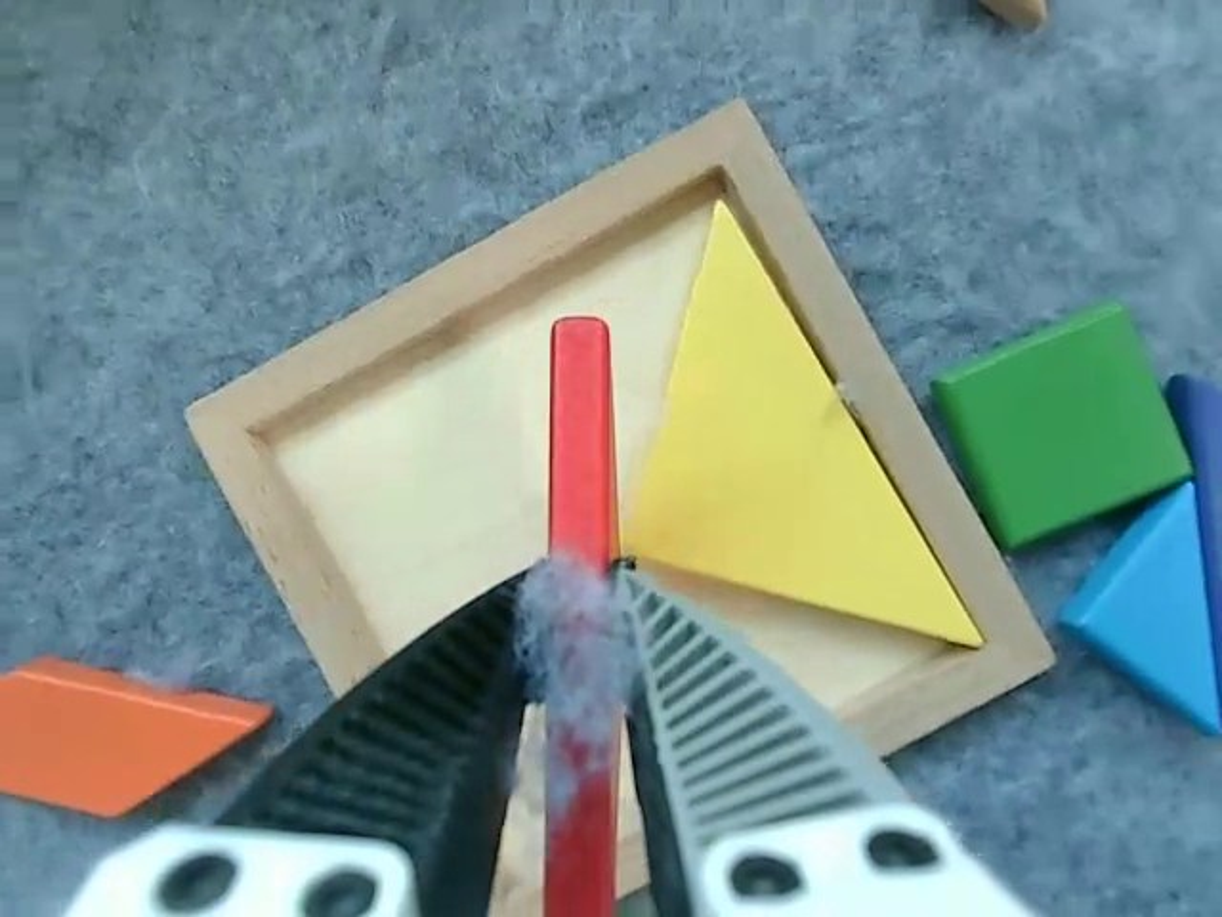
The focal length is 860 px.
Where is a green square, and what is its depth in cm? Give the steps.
Position in the image: (1062, 428)
Endpoints: (963, 465), (1158, 386)
Size in the image = sqrt((1158 - 963)**2 + (465 - 386)**2) = 210 px
True size ~ 3.6 cm
Depth = focal length * true size / size in the image = 860 * 3.6 / 210 = 14.7 cm
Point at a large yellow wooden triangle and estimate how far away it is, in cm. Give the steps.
Position in the image: (766, 495)
Endpoints: (633, 551), (851, 422)
Size in the image = sqrt((851 - 633)**2 + (551 - 422)**2) = 253 px
True size ~ 4.6 cm
Depth = focal length * true size / size in the image = 860 * 4.6 / 253 = 15.6 cm
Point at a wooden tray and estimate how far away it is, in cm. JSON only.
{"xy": [379, 457], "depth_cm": 16.8}
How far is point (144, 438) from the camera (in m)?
0.173
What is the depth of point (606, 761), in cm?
11.6
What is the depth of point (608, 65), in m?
0.168
